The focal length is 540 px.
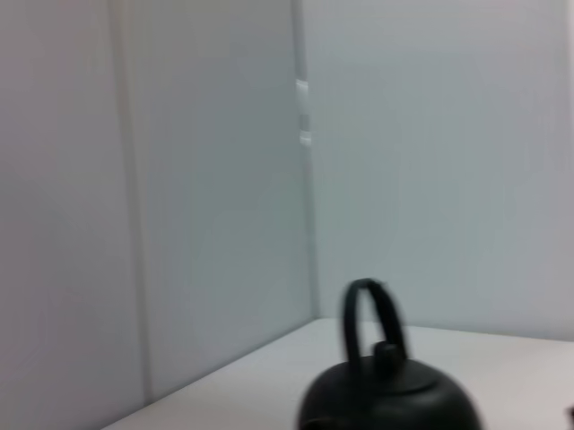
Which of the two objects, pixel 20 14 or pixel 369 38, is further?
pixel 369 38

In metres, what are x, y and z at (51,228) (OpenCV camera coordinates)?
(-0.205, 0.011, 0.494)

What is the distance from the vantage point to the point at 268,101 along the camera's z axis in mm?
804

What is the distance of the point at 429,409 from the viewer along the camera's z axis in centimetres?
36.0

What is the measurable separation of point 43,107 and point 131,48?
131 millimetres

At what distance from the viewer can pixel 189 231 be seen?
0.648 m

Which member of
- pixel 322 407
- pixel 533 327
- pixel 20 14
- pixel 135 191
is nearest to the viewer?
pixel 322 407

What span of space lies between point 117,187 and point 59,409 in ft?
0.709

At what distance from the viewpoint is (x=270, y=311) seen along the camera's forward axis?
2.609 feet

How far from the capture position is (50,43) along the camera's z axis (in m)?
0.497

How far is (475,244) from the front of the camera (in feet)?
2.579

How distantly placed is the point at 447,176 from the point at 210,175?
34.7cm

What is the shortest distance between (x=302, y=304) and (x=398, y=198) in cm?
22.8

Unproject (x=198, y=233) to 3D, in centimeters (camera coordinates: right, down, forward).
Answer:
(-10.0, 2.0, 66.3)

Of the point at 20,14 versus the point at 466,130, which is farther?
the point at 466,130

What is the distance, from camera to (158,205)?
605 millimetres

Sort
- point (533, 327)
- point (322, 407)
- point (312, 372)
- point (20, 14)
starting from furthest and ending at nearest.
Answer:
point (533, 327) → point (312, 372) → point (20, 14) → point (322, 407)

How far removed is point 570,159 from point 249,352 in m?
0.495

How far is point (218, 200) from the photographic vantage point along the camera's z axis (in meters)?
0.697

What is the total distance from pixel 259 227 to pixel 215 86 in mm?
204

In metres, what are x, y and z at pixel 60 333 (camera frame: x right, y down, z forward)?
(-0.200, 0.106, 0.500)

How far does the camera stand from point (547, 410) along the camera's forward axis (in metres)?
0.526

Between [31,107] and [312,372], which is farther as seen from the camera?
[312,372]
